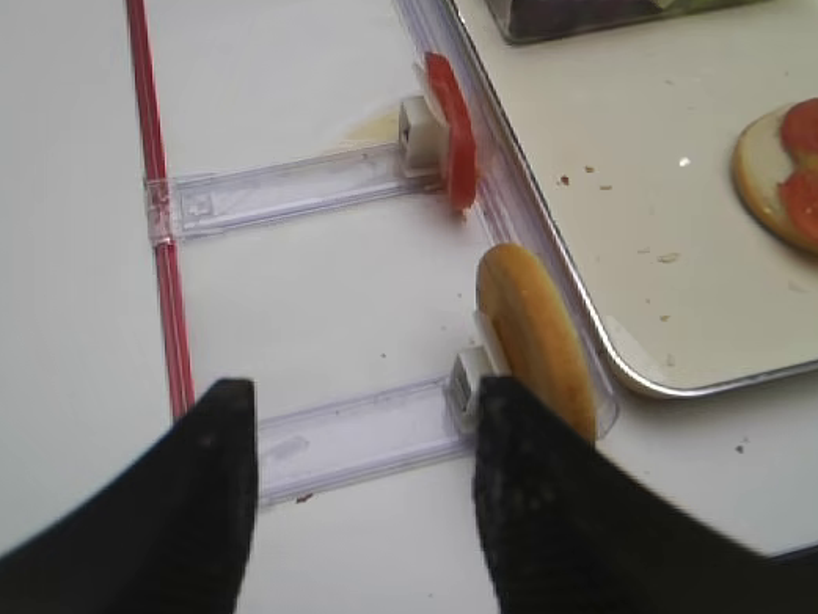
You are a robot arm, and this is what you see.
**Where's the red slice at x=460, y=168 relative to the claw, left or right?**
right

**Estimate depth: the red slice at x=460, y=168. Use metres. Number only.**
0.355

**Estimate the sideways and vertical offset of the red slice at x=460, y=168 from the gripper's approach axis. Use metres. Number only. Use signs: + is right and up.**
0.047, -0.023

